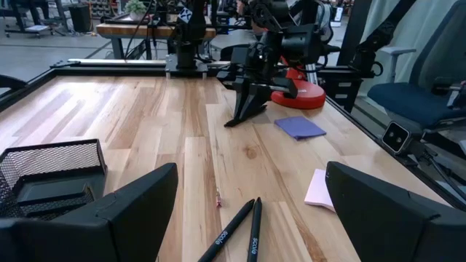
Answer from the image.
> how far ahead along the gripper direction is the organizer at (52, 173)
18.6 centimeters
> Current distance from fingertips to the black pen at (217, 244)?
17.5 centimeters
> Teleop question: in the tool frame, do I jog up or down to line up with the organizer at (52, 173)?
down
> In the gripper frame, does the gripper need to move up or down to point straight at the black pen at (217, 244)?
down
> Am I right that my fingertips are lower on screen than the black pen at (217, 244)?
no
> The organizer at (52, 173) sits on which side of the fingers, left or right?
left
